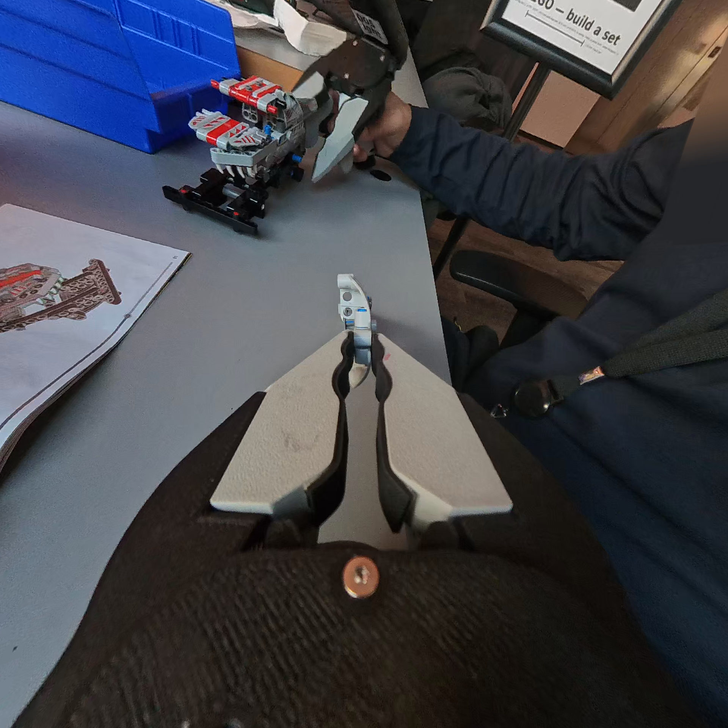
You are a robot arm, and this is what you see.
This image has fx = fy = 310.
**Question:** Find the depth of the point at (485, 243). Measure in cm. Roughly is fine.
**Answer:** ~203 centimetres

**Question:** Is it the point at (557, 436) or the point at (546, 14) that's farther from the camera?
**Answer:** the point at (546, 14)

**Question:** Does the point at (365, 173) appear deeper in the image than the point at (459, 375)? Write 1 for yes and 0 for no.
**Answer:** 1

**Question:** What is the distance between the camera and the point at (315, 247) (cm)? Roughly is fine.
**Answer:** ~30 centimetres

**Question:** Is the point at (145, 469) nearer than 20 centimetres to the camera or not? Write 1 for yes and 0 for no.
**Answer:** 1

